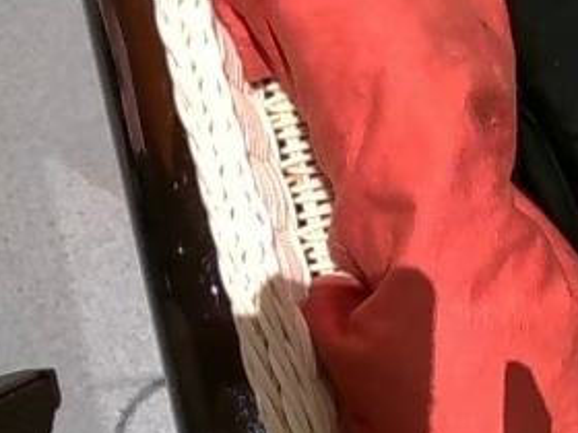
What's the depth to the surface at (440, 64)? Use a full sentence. Relative to the camera, the surface at (440, 64) sits at a depth of 0.235 m.
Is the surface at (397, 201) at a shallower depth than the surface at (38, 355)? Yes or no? Yes.
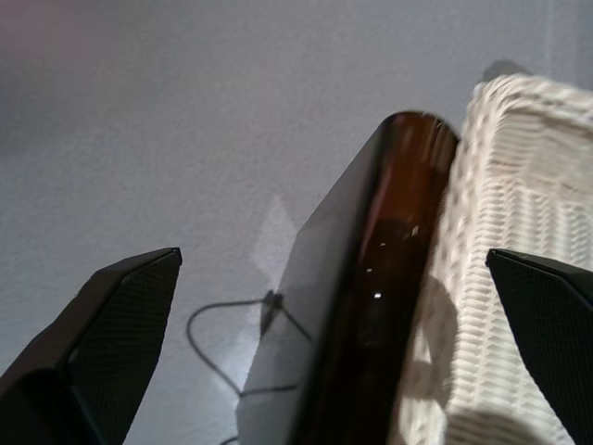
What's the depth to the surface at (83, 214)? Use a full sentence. Relative to the camera, the surface at (83, 214) sits at a depth of 0.599 m.
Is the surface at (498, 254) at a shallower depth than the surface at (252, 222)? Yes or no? Yes.
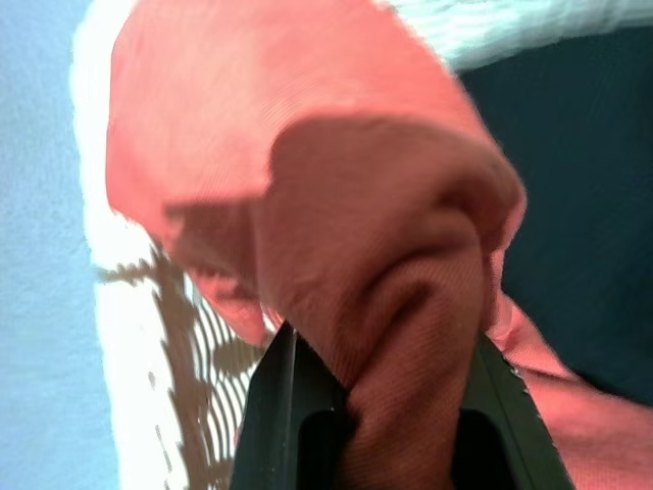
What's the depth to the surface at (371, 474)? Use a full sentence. Relative to the camera, the surface at (371, 474) sits at a depth of 0.066 m.
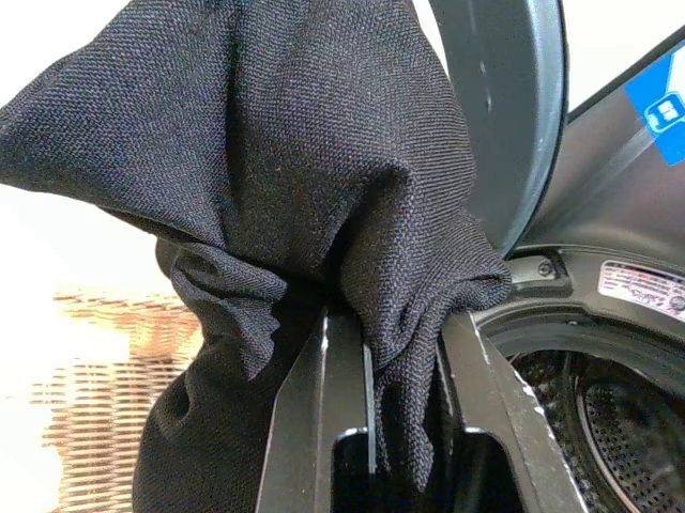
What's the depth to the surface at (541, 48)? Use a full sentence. Relative to the camera, the surface at (541, 48) sits at a depth of 0.202 m.
